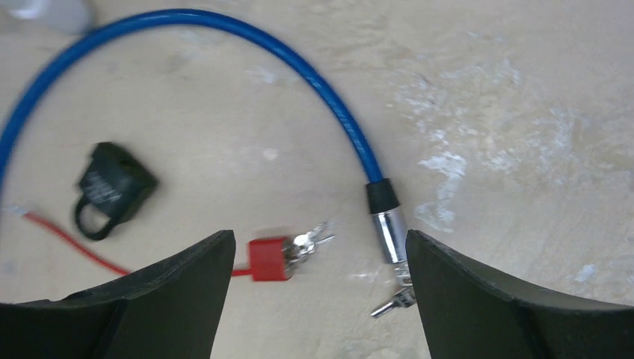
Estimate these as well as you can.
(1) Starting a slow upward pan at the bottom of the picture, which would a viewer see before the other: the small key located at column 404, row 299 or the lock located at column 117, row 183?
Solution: the small key
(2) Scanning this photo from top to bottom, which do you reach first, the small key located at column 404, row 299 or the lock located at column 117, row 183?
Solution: the lock
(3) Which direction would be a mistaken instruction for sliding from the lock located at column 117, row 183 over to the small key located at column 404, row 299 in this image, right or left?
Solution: left
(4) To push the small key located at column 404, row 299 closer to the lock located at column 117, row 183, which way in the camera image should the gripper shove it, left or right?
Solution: left
